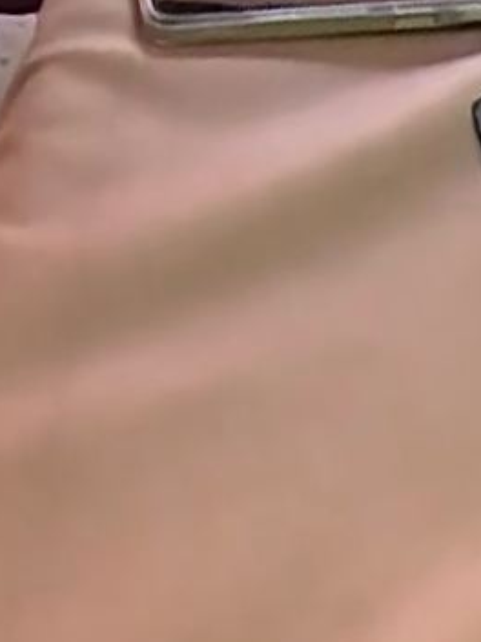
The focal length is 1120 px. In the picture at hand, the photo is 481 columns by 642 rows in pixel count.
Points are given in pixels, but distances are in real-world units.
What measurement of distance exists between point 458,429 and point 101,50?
18.3cm

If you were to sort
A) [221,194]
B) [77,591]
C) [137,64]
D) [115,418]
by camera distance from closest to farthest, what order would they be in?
[77,591]
[115,418]
[221,194]
[137,64]

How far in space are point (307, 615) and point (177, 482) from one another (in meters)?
0.05

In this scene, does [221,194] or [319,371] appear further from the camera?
[221,194]

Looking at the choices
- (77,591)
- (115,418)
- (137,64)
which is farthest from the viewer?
(137,64)

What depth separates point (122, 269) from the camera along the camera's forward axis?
315mm

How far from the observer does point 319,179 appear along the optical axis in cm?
34.0

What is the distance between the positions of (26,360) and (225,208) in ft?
0.24

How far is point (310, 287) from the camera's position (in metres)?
0.32

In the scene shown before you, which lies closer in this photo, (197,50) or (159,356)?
(159,356)

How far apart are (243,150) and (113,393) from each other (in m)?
0.10

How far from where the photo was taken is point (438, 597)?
0.844 ft

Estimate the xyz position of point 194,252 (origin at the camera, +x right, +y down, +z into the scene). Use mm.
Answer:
(-13, -19, 320)

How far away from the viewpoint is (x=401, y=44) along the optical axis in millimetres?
386

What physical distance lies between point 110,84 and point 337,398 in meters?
0.14

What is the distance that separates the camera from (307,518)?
0.887 feet

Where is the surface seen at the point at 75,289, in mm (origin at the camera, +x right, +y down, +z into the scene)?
(-45, -9, 312)

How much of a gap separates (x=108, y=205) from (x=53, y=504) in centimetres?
9.8

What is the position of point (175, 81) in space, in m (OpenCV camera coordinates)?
(-0.021, -0.078, 0.365)

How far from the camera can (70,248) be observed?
322 mm

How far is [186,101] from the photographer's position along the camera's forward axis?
0.36 metres

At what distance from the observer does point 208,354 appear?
0.30m

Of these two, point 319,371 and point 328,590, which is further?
point 319,371
